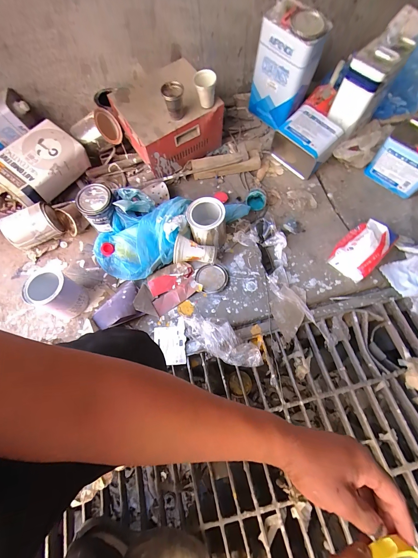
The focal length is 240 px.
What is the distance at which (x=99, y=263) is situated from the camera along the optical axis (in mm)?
748

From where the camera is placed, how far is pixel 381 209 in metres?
0.795

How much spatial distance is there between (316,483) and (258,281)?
19.79 inches

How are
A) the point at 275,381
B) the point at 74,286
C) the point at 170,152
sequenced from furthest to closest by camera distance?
the point at 170,152
the point at 74,286
the point at 275,381

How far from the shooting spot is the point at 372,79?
0.647 metres

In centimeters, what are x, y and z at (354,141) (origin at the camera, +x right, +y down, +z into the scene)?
(46.8, -44.2, 76.5)

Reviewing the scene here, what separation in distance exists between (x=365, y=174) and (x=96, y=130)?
930 millimetres

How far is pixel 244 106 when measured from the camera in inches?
38.48

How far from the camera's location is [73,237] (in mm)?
804

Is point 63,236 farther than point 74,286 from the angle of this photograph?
Yes

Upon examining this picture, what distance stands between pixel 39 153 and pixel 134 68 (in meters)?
0.432

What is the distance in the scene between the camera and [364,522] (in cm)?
24.4

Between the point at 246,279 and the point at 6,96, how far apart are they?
0.974 m

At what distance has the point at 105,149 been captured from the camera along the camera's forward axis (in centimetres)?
83.1

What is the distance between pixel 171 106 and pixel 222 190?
0.947 feet

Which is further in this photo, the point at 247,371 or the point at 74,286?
the point at 247,371

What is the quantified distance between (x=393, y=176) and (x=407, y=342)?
0.523 meters

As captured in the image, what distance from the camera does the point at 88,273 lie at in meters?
0.748

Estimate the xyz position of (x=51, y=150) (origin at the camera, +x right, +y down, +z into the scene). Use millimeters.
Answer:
(-508, -414, 766)

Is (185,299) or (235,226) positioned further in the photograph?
(235,226)

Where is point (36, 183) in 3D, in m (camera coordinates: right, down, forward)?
(-0.536, -0.298, 0.738)

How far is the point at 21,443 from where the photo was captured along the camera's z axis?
0.625ft

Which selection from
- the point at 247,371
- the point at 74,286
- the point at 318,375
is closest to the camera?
the point at 74,286
